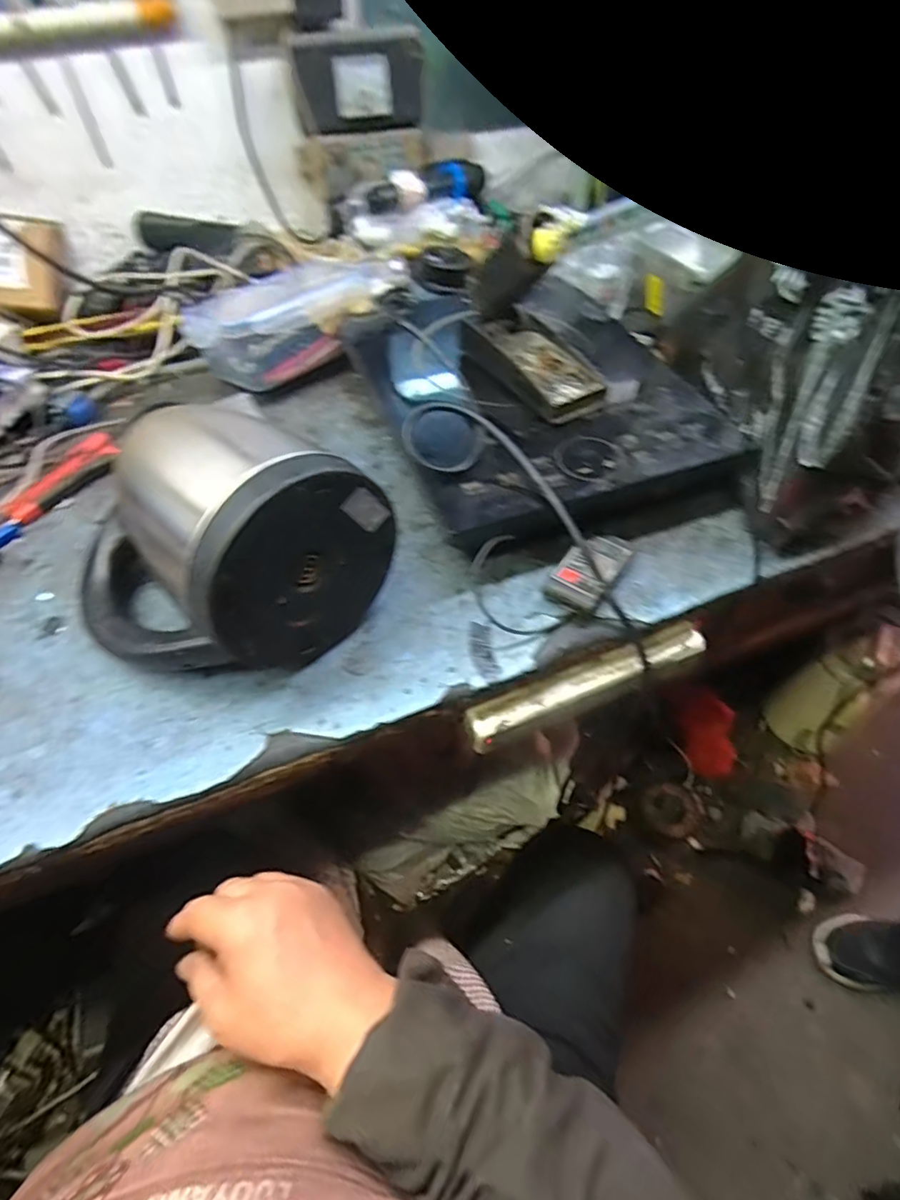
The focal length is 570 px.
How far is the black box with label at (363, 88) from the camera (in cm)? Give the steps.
Edges: (292, 79), (423, 79)
Actual span ≈ 16.6 cm
Apparent span = 423 - 292 = 131 px
Distance = focal length · actual span / apparent span = 570 · 16.6 / 131 = 72.2 cm
